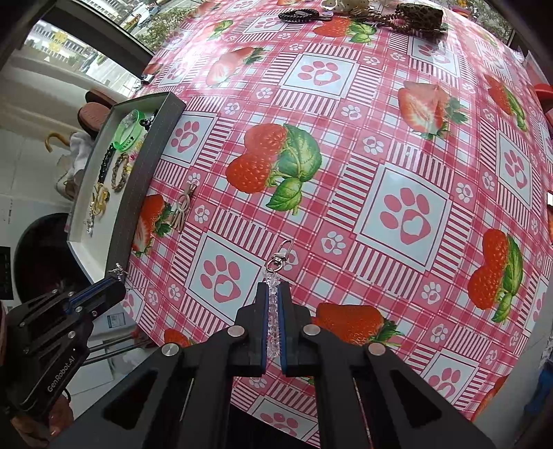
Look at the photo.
Q: Tell me: pixel column 168, row 166 or the silver swivel clasp seen at column 281, row 257, which is nearer the camera?
(A) pixel column 168, row 166
(B) the silver swivel clasp seen at column 281, row 257
A: B
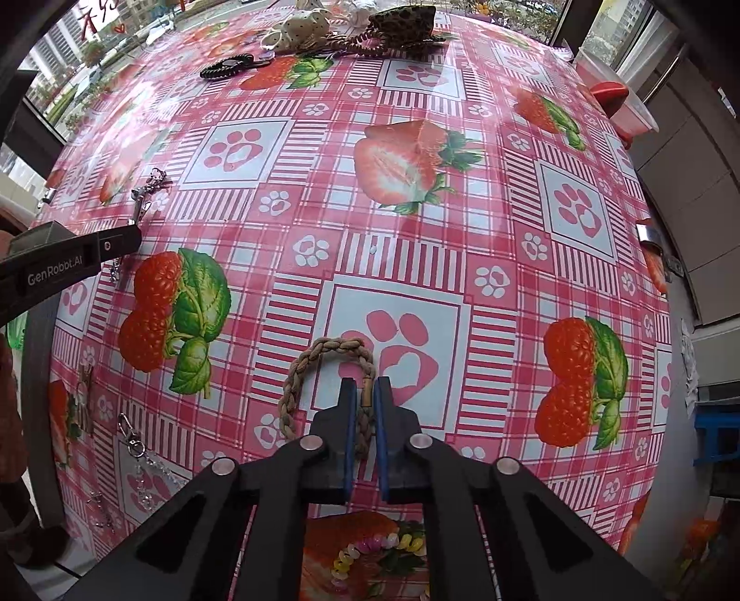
Q: Tell me: pixel column 484, row 375 or pixel column 257, row 165, which is nearer the camera?
(A) pixel column 484, row 375
(B) pixel column 257, row 165
A: A
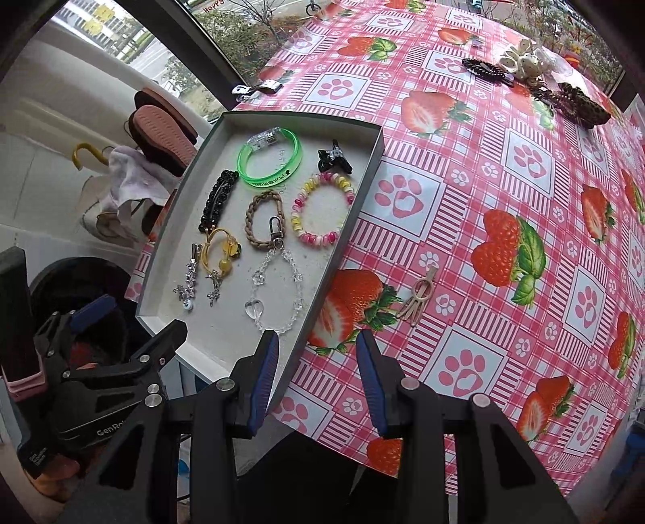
Q: Tell me: the shallow grey tray seen at column 226, row 347 or the strawberry-print cloth seen at column 504, row 250, which is nearer the camera?
(A) the strawberry-print cloth
(B) the shallow grey tray
A: A
